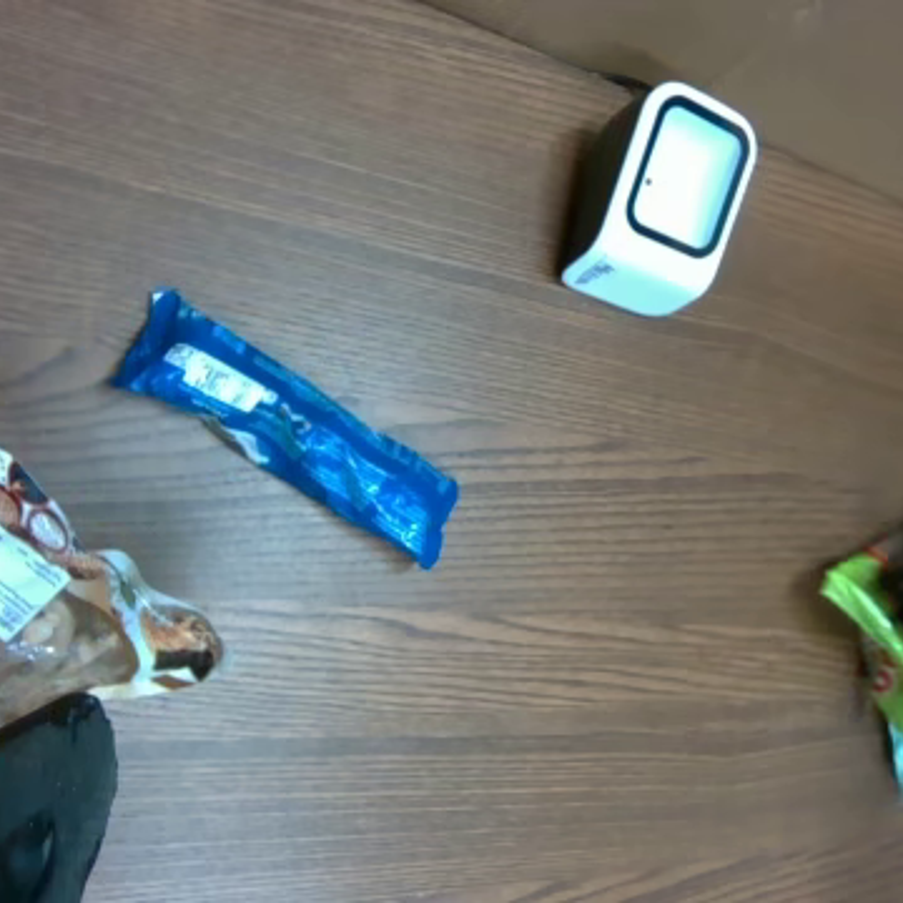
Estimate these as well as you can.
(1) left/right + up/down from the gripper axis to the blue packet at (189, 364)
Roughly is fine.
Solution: Left by 0.17 m / down by 0.06 m.
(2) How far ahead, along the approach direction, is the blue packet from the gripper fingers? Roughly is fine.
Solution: 0.30 m.
